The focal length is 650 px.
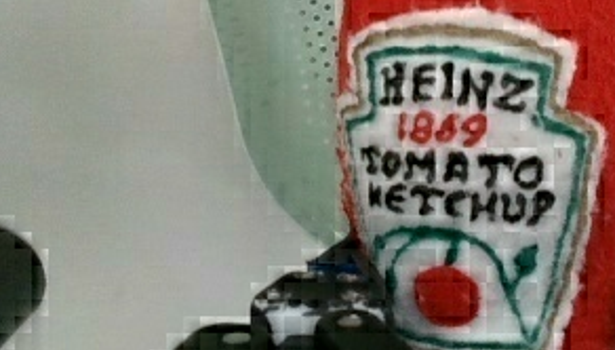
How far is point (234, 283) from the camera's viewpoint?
0.33 meters

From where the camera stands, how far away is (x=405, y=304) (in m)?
0.14

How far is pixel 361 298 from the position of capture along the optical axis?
12.3 cm

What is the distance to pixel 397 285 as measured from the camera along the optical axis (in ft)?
0.45

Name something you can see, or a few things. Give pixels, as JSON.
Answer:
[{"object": "strainer", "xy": [276, 53]}]

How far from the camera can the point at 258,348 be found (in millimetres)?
104
